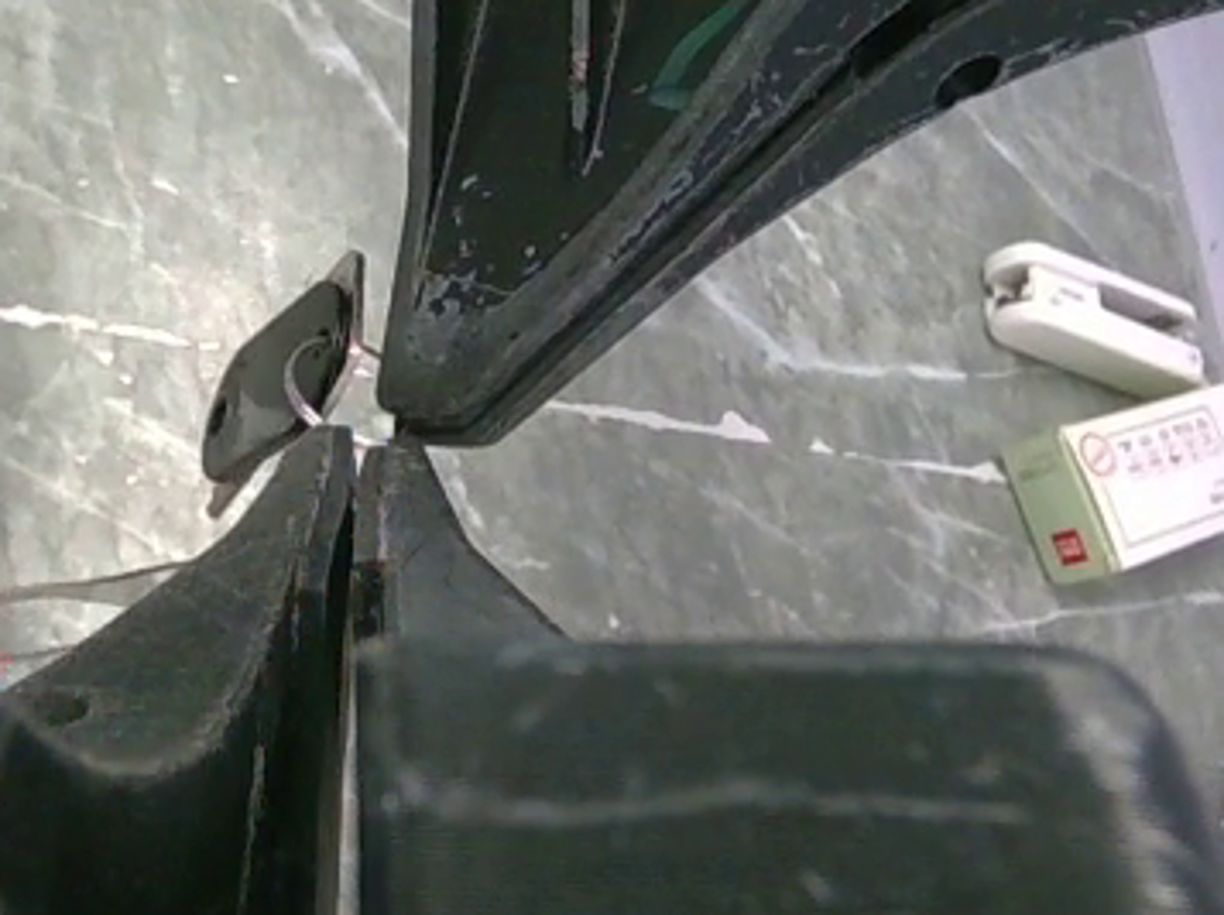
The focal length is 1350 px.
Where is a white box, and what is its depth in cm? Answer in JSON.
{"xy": [1126, 488], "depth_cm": 50.1}
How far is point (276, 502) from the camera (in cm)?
11.9
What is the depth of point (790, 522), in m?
0.470
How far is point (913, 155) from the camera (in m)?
0.574
